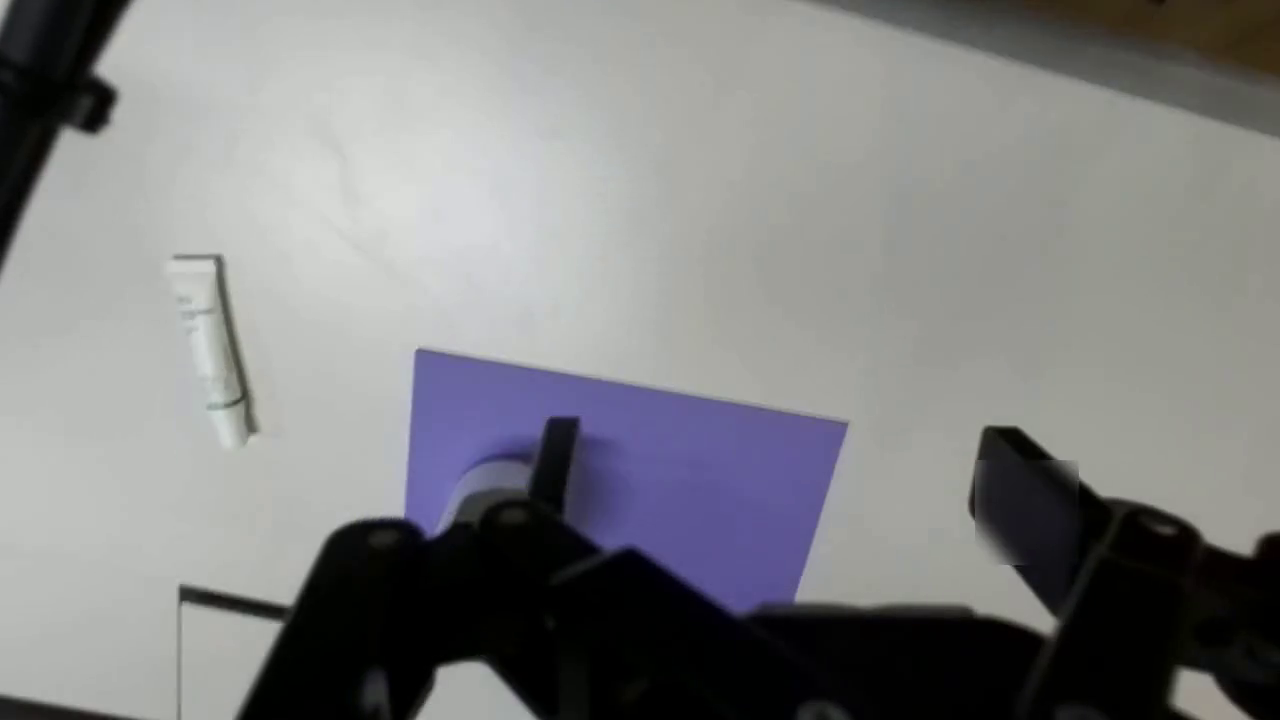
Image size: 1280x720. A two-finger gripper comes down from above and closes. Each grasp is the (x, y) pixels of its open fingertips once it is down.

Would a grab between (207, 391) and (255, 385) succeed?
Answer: Yes

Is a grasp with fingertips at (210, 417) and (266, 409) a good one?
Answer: Yes

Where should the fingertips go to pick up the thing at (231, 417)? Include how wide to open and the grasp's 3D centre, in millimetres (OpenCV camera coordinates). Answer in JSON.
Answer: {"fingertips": [[186, 383], [269, 371]], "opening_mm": 63, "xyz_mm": [-303, 10, 535]}

